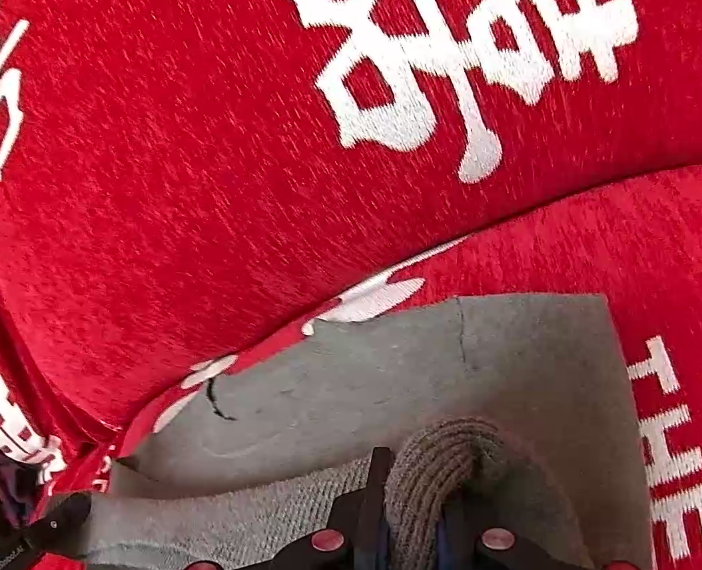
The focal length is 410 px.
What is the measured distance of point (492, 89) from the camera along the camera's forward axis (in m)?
0.191

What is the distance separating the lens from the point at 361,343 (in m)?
0.252

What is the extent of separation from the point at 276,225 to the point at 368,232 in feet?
0.192

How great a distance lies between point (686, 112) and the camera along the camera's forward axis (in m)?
0.182

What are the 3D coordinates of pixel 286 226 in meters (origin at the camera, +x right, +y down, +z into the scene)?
(-0.041, -0.038, 0.256)

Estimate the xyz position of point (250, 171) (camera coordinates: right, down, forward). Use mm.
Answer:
(-61, -69, 235)

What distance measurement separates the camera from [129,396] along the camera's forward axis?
0.415m

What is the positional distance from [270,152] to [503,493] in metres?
0.208

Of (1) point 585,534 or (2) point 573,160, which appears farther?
(2) point 573,160

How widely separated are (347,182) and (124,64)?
0.576ft

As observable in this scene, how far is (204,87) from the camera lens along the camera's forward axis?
21.4 cm

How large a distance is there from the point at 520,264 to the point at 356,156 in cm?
11.7

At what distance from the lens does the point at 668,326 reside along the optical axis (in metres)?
0.149

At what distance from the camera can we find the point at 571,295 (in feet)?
0.590

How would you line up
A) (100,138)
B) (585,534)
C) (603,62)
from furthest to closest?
1. (100,138)
2. (603,62)
3. (585,534)

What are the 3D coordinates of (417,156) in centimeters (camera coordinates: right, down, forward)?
(3.5, -7.3, 22.1)

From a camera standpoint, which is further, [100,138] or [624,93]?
[100,138]

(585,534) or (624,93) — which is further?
(624,93)

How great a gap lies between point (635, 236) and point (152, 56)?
312 mm

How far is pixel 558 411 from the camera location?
143mm

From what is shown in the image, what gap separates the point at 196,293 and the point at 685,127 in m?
0.366

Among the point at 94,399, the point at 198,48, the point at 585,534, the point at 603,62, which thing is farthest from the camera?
the point at 94,399

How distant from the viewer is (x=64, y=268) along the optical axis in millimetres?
295
